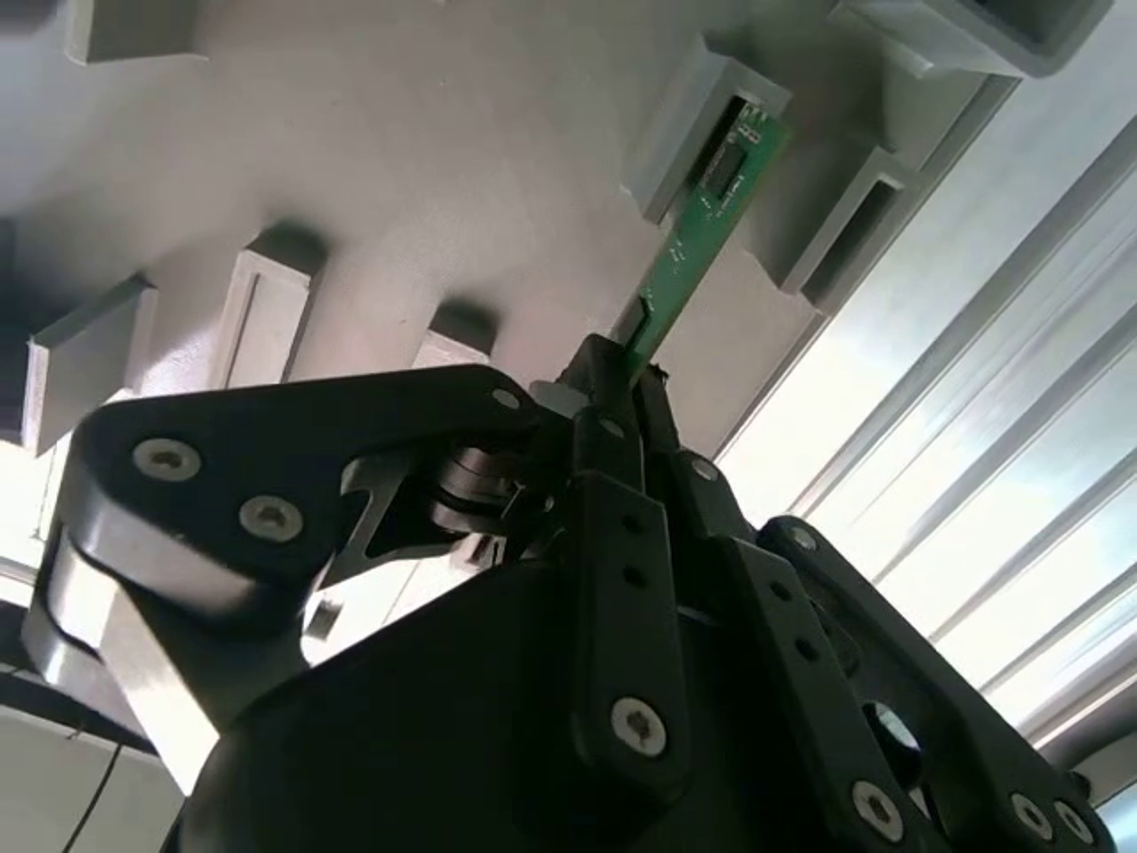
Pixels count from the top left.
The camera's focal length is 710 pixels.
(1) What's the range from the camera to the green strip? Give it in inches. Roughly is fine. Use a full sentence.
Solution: The camera sees the green strip at a depth of 6 inches.
